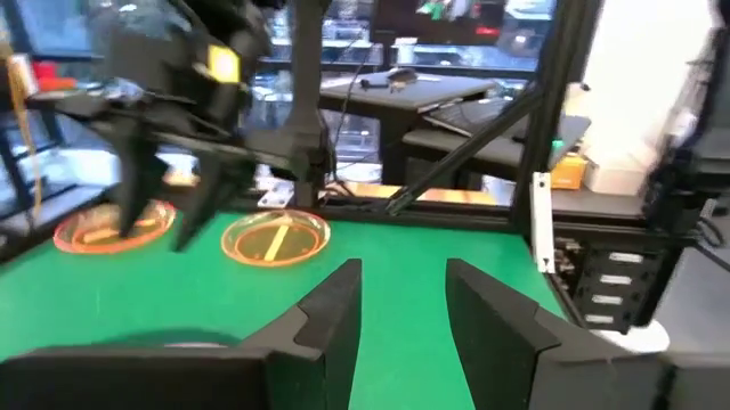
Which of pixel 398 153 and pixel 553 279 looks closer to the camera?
pixel 553 279

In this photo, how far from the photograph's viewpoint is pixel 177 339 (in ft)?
1.037

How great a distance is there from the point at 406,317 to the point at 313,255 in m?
0.173

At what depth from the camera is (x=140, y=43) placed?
22.3cm

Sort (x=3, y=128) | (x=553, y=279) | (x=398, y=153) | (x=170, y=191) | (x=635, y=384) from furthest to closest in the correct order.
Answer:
1. (x=3, y=128)
2. (x=398, y=153)
3. (x=170, y=191)
4. (x=553, y=279)
5. (x=635, y=384)

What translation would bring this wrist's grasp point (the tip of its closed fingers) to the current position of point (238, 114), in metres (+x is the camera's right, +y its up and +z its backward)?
(-0.108, 0.091, -0.170)

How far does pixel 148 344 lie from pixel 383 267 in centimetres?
29.2

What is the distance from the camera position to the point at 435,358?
373 millimetres

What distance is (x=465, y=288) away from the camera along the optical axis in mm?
87

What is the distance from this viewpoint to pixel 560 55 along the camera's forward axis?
49.2cm

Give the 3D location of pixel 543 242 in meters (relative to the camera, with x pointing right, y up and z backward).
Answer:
(0.253, -0.048, -0.532)

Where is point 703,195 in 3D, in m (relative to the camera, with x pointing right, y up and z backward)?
(0.506, 0.020, -0.551)

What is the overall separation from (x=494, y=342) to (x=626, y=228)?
66.0 cm

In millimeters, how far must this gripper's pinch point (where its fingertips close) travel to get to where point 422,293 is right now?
372

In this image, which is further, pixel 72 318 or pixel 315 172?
pixel 315 172

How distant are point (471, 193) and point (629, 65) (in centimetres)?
281.8

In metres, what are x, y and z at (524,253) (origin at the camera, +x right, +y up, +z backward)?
(0.237, -0.068, -0.559)

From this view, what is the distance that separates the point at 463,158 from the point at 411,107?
0.396 metres

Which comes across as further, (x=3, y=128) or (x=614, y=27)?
(x=614, y=27)

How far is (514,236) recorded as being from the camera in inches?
23.81

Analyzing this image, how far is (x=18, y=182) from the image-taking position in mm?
2272

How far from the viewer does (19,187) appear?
89.76 inches

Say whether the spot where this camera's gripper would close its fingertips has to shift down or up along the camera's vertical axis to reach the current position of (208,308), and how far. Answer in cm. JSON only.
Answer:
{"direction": "down", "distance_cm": 9.7}

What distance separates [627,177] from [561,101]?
9.464ft

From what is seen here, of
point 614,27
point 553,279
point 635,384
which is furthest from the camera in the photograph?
point 614,27

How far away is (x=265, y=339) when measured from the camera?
60mm

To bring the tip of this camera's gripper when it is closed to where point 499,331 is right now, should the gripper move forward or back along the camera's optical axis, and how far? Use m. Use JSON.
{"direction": "back", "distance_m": 0.038}
